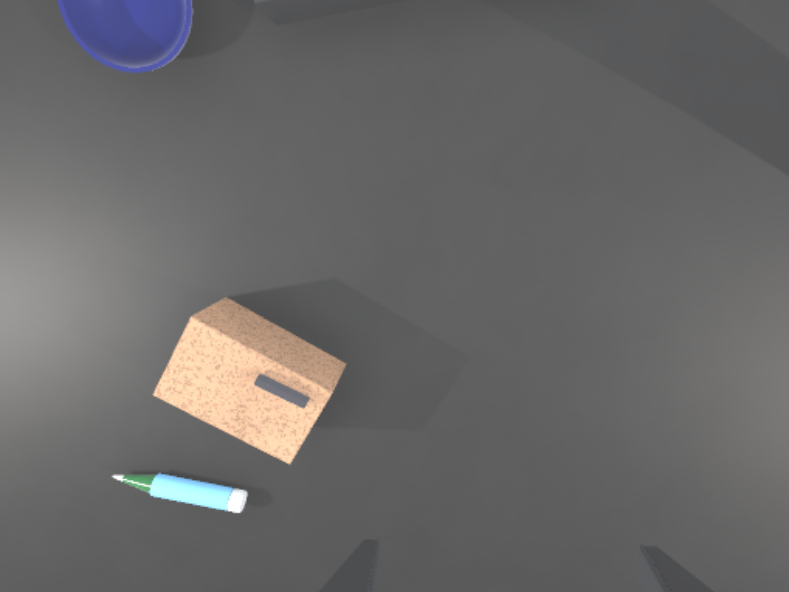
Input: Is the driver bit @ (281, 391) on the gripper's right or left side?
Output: Left, no doubt.
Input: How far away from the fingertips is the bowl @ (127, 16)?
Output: Roughly 40.1 centimeters.
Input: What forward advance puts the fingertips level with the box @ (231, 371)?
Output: Still 19.5 centimeters.
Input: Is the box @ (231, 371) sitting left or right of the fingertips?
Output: Pretty sure it's left.
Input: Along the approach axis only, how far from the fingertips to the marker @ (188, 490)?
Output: About 24.3 centimeters, forward only.
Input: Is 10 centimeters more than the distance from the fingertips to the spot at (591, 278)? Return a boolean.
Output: false
